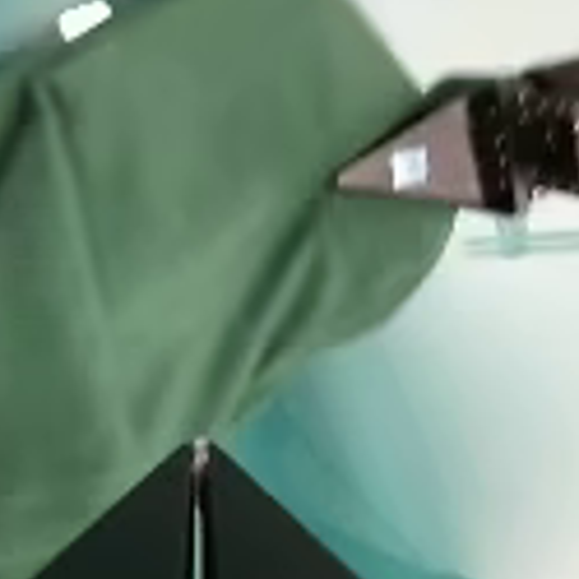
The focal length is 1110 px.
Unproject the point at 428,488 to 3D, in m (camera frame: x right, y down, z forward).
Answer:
(0.071, 0.102, 0.575)

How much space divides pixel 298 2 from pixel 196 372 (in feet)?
0.569

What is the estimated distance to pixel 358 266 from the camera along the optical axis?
1.666 ft

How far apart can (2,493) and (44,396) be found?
0.036 meters

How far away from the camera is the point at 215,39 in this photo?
45.6 cm

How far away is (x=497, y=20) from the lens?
0.641 meters

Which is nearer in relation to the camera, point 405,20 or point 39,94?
point 39,94

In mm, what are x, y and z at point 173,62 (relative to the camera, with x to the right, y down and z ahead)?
(-46, -90, 439)

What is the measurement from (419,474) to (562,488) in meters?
0.134

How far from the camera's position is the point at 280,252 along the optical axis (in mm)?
477

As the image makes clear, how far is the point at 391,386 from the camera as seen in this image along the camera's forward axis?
558 mm

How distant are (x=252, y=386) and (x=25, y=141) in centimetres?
14.7

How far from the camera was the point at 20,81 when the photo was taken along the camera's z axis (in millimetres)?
397

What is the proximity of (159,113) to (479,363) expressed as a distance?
0.260 m

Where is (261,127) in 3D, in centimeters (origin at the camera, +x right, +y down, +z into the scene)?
(-1.2, -6.8, 47.0)

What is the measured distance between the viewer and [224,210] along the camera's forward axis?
44.9 centimetres

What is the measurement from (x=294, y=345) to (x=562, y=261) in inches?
9.89

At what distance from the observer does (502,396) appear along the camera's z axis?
0.625 m

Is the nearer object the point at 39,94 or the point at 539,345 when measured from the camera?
the point at 39,94

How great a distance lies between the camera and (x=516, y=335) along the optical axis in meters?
0.638
